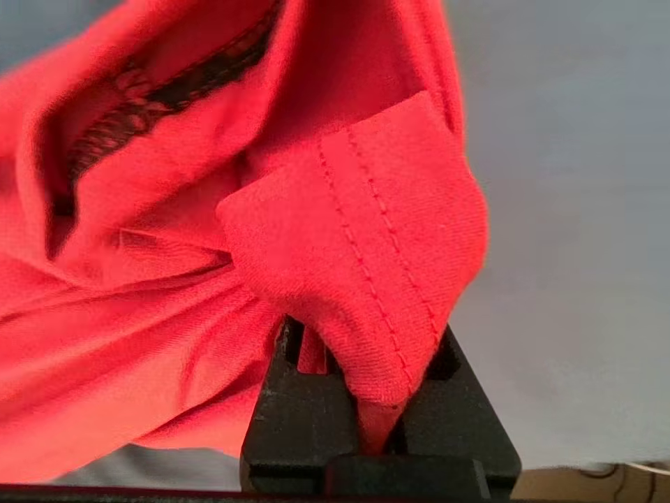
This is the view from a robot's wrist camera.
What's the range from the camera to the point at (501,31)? approximately 16.7 centimetres
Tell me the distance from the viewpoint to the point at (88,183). approximately 13.3 centimetres
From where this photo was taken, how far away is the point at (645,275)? approximately 21.0 centimetres
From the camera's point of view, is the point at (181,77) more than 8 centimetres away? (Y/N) Y
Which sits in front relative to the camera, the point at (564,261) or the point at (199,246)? the point at (199,246)
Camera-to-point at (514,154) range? approximately 18.5 centimetres
